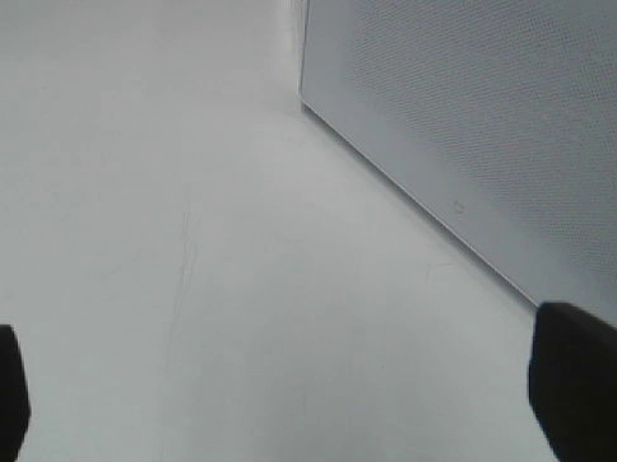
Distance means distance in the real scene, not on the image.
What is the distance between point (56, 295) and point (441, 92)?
0.920ft

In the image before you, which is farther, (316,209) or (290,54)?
(290,54)

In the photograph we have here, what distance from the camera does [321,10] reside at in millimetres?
455

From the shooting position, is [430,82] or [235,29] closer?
[430,82]

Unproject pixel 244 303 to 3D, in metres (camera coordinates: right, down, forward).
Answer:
(-0.042, 0.048, 0.413)

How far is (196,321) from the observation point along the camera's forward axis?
0.403 metres

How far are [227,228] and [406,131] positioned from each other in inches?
5.68

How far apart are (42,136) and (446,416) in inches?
14.53

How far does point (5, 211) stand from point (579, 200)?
38.0 centimetres

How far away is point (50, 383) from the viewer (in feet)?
1.217

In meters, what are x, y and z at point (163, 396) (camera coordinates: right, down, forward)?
(-0.085, 0.097, 0.371)

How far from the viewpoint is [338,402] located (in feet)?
1.230

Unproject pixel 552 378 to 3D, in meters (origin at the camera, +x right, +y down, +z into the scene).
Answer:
(0.044, 0.026, 0.117)

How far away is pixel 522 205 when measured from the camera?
1.273ft

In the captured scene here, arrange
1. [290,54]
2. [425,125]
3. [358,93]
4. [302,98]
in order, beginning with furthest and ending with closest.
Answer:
[290,54], [302,98], [358,93], [425,125]

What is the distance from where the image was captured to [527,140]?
1.185 feet

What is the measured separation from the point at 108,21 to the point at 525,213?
43.9 centimetres

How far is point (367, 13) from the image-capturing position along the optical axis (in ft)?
1.369

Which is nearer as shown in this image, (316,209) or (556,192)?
(556,192)

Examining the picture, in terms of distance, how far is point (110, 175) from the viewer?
478mm

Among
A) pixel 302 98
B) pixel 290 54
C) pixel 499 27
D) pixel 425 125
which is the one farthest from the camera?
pixel 290 54

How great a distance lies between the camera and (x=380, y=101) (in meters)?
0.449

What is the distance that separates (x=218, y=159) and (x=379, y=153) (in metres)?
0.126
